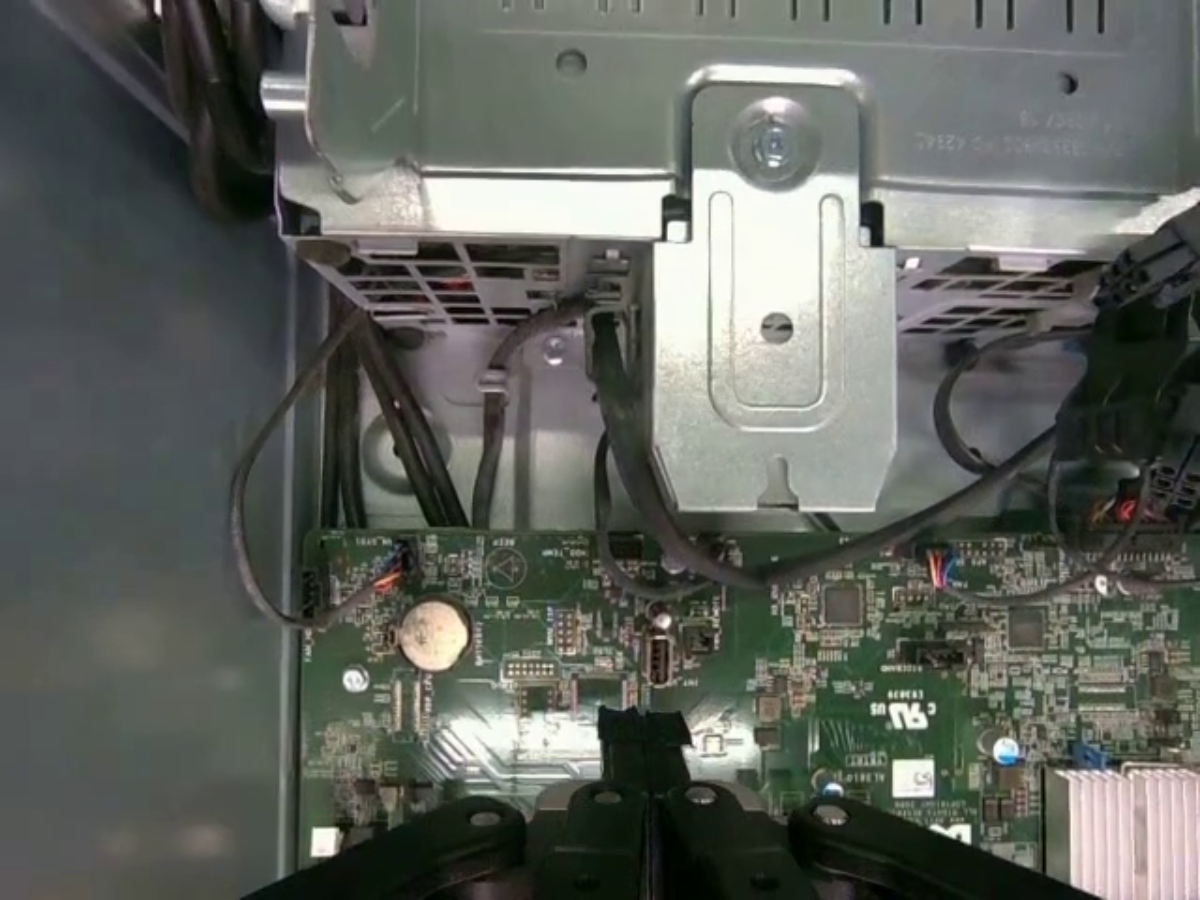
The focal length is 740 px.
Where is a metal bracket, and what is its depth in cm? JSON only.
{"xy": [773, 374], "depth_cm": 14.5}
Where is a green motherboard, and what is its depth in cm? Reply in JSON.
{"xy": [852, 683], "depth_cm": 22.7}
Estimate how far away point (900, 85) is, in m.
0.148
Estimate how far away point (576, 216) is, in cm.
14.6
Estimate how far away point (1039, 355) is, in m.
0.247
